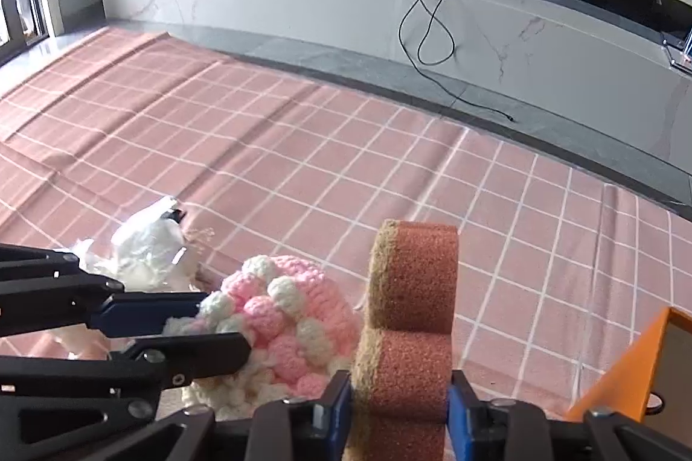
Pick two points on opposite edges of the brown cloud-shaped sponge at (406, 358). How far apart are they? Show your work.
Physical size: about 3.0 cm
Endpoints: (356, 353), (451, 364)
Size in the image = sqrt((451 - 356)^2 + (364 - 353)^2) = 96 px
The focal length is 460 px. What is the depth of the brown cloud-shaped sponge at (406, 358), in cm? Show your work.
Distance = focal length * physical size / size in the image = 460 * 3.0 / 96 = 14.4 cm
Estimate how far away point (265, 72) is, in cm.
51.0
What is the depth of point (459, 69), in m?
1.368
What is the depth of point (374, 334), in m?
0.146
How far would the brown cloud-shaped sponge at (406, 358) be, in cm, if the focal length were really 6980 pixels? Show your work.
Distance = focal length * physical size / size in the image = 6980 * 3.0 / 96 = 218.1 cm
